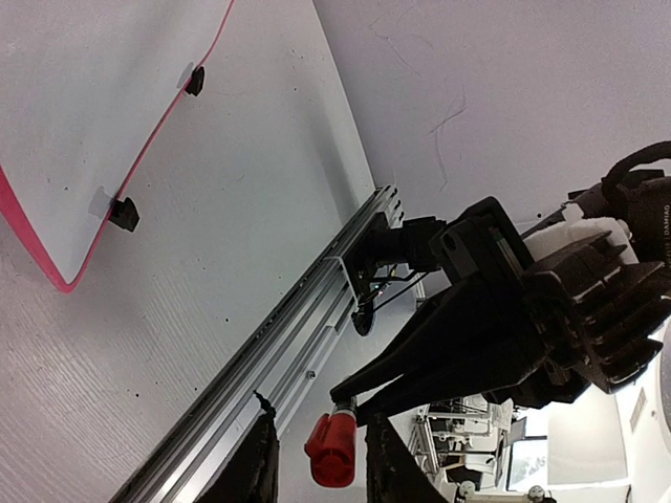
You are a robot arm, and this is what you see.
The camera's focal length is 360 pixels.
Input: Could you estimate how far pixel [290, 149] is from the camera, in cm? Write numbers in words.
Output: forty-seven centimetres
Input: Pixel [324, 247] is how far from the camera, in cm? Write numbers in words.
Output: fifty-two centimetres
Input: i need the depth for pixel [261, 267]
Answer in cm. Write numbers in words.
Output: forty centimetres
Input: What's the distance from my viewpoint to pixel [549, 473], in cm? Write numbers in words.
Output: three hundred twenty-three centimetres
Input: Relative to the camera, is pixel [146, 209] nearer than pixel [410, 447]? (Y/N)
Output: Y
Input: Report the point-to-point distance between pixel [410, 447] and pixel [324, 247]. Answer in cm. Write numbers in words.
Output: fifty-six centimetres
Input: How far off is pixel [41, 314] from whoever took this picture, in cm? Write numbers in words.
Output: eighteen centimetres
